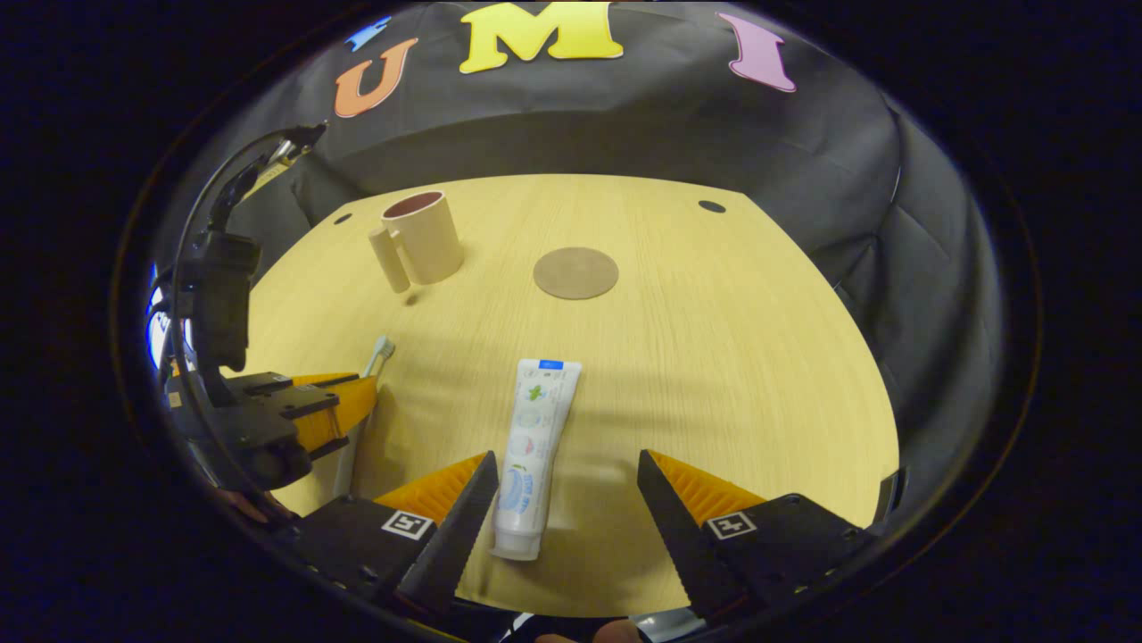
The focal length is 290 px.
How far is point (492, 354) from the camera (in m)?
0.233
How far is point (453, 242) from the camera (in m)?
0.290
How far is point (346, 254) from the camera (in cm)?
35.6
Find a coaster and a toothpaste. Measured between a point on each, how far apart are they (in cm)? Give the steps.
Coaster: at (576, 272), depth ≈ 30.2 cm
Toothpaste: at (533, 446), depth ≈ 16.6 cm
Difference across the image ≈ 15.6 cm
Depth difference = 30.2 - 16.6 = 13.6 cm
Straight-line distance = √(difference across the image² + depth difference²) = √(15.6² + 13.6²) = 20.7 cm
